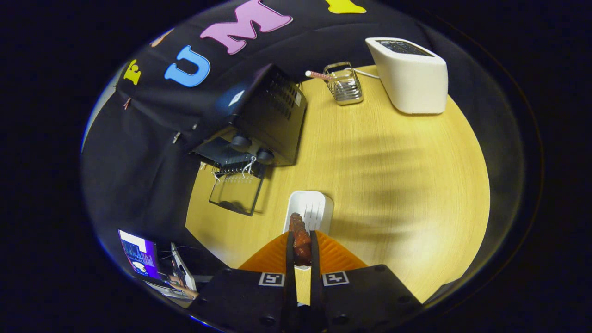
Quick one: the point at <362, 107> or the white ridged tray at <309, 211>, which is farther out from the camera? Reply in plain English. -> Of the white ridged tray at <309, 211> and the point at <362, 107>, the camera is farther from the point at <362, 107>.
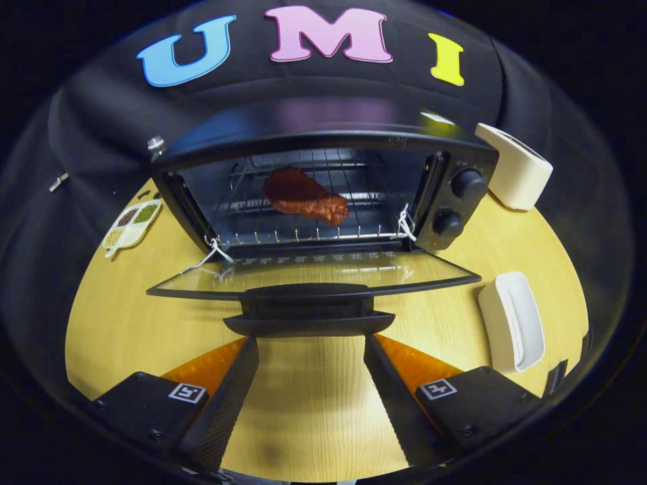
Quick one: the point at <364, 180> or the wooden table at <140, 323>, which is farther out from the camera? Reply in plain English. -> Of the wooden table at <140, 323> and the point at <364, 180>, the camera is farther from the point at <364, 180>.
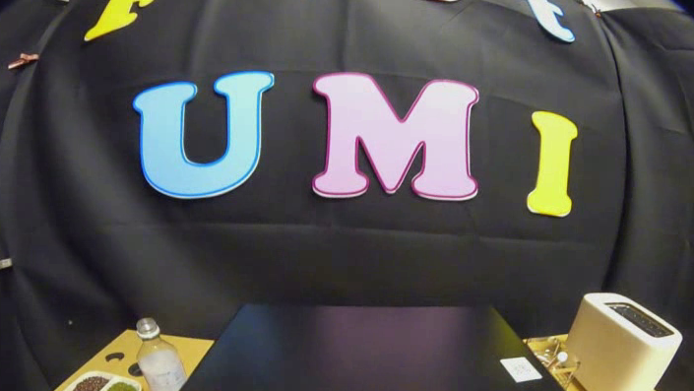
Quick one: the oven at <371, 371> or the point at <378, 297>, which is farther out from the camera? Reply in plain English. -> Of the point at <378, 297> and the oven at <371, 371>, the camera is farther from the point at <378, 297>.
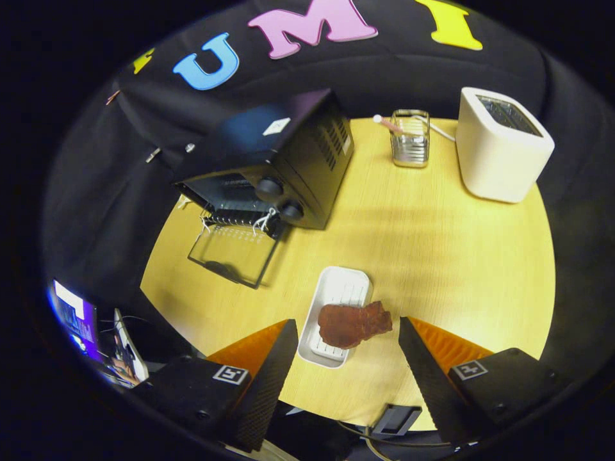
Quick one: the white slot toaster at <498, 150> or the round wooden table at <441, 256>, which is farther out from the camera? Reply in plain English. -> Of the round wooden table at <441, 256> and the white slot toaster at <498, 150>, the camera is farther from the round wooden table.
